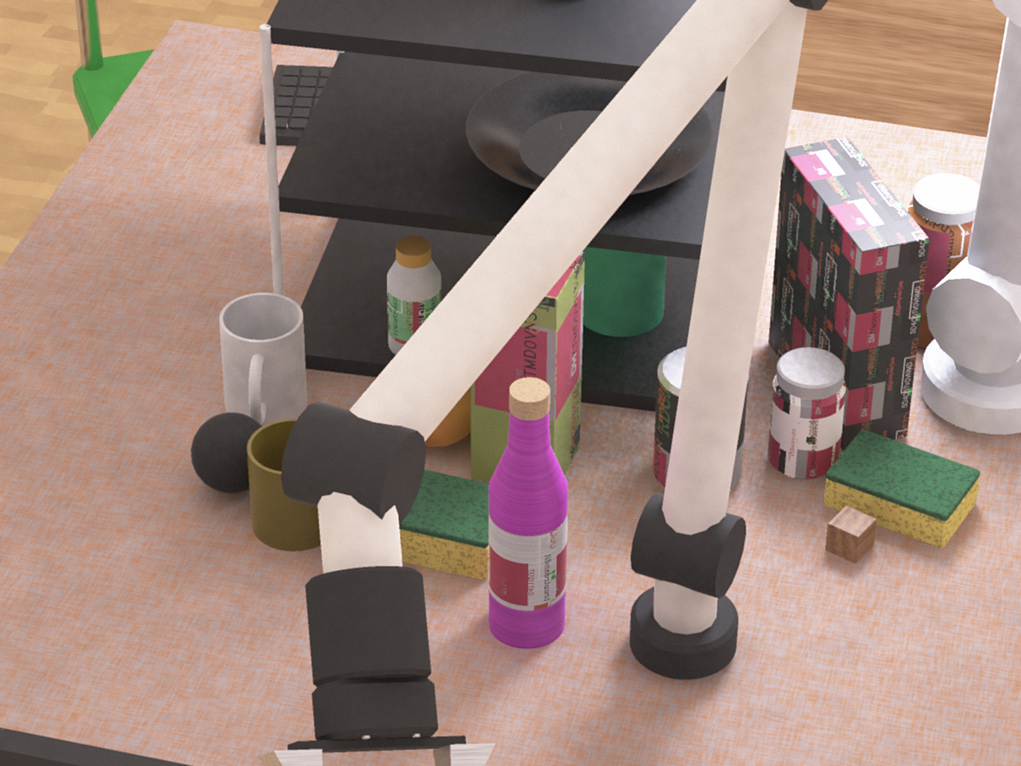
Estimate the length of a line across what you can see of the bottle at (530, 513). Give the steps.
Physical size: about 5.9 cm
Edge pixels: (488, 512), (566, 514)
Apparent size = sqrt((566 - 488)^2 + (514 - 512)^2) = 78 px
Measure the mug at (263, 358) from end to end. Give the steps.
Physical size: about 11.2 cm
Edge pixels: (260, 293), (266, 423)
Apparent size = sqrt((266 - 260)^2 + (423 - 293)^2) = 130 px
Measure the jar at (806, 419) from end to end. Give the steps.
Physical size: about 11.0 cm
Edge pixels: (802, 479), (812, 347)
Apparent size = sqrt((812 - 802)^2 + (479 - 347)^2) = 132 px
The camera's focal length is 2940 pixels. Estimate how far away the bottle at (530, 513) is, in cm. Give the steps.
Depth = focal length * physical size / apparent size = 2940 * 5.9 / 78 = 222.4 cm
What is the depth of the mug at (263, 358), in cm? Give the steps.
Depth = focal length * physical size / apparent size = 2940 * 11.2 / 130 = 253.3 cm
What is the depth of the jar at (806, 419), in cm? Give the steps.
Depth = focal length * physical size / apparent size = 2940 * 11.0 / 132 = 245.0 cm
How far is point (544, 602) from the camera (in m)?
2.256
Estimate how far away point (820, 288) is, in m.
2.454
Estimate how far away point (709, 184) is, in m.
2.478
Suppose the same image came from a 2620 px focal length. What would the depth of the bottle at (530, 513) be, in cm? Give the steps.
Depth = focal length * physical size / apparent size = 2620 * 5.9 / 78 = 198.2 cm
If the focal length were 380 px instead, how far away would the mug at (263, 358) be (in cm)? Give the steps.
Depth = focal length * physical size / apparent size = 380 * 11.2 / 130 = 32.7 cm
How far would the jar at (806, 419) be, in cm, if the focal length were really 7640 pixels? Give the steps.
Depth = focal length * physical size / apparent size = 7640 * 11.0 / 132 = 636.7 cm
